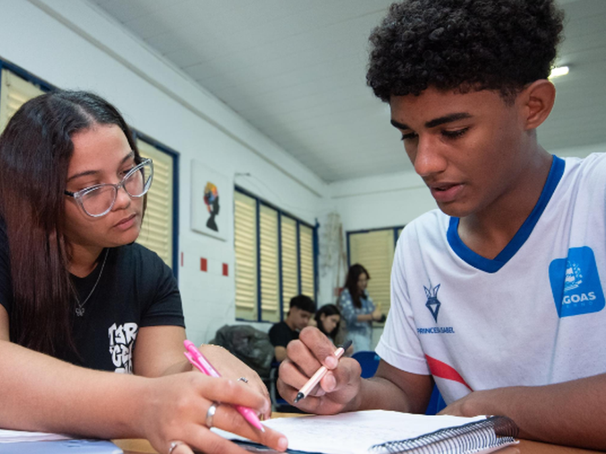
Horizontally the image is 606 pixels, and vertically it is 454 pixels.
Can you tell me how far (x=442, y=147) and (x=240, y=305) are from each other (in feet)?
16.2

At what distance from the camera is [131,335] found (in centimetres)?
130

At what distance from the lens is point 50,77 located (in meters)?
3.60

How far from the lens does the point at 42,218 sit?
1.13 meters

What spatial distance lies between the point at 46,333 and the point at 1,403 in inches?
14.7

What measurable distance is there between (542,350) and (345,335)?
18.7ft

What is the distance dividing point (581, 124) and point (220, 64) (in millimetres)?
4327

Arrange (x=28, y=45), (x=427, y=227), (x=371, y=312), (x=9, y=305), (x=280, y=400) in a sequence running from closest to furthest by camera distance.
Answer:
(x=9, y=305), (x=427, y=227), (x=28, y=45), (x=280, y=400), (x=371, y=312)

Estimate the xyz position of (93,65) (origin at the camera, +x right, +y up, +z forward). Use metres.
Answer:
(-1.51, 1.16, 4.03)

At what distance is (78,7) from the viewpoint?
3.85 metres

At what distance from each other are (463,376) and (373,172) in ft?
23.6

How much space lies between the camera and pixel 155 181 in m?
4.65

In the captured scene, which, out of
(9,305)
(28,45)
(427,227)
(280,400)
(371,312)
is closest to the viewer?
(9,305)

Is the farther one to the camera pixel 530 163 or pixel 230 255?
pixel 230 255

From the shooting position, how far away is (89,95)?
4.37ft

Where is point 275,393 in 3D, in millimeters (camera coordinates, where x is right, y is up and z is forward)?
(-273, -1623, 5464)

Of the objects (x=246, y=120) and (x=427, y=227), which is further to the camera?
(x=246, y=120)

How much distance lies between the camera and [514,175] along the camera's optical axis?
109cm

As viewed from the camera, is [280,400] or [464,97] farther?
[280,400]

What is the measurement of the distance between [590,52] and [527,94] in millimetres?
4657

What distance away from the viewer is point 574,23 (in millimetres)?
4546

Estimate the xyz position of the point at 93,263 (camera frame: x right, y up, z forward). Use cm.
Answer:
(-49, -9, 131)

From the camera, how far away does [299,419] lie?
2.95 feet
